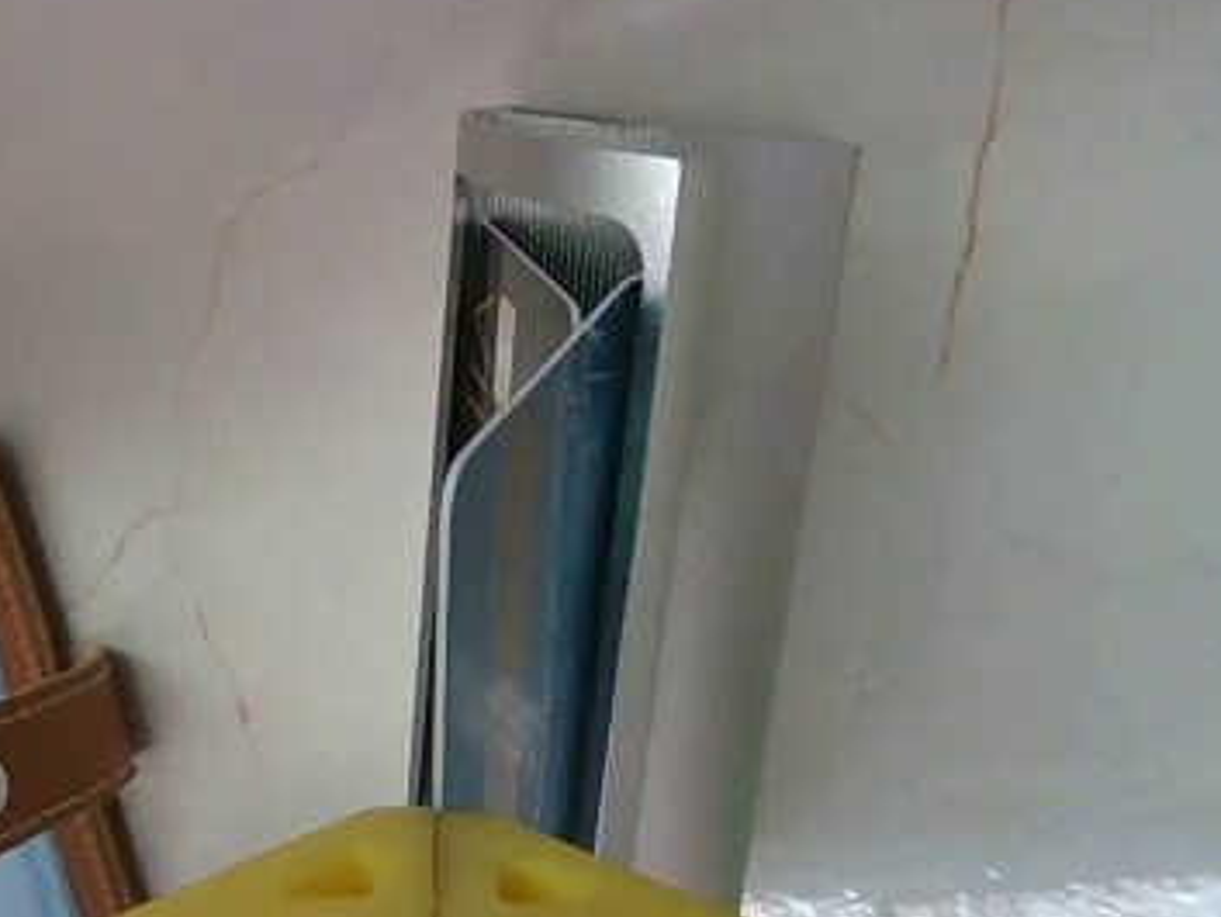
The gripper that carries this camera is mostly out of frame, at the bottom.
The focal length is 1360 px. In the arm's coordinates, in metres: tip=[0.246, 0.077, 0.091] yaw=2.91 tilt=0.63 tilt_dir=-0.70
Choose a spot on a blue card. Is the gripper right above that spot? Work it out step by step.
Blue card: at (530, 600)
Where the gripper would land: (751, 620)
Error right in the image ≈ -0.013 m
Error up in the image ≈ 0.007 m
Image right, in the arm's axes = (cos(yaw), sin(yaw)) = (cos(2.91), sin(2.91)) = (-0.973, 0.230)
Image up, in the arm's axes = (-sin(yaw), cos(yaw)) = (-0.230, -0.973)
Move = error right × image right + error up × image up = -0.013 × (-0.973, 0.230) + 0.007 × (-0.230, -0.973) = (0.011, -0.010) m
Goal = tip + move = (0.246, 0.077) + (0.011, -0.010) = (0.257, 0.067) m
Distance to move = √(0.011² + (-0.010)²) = 0.015 m
Lined up (within 0.02 m)? 0.015 < 0.02, so yes
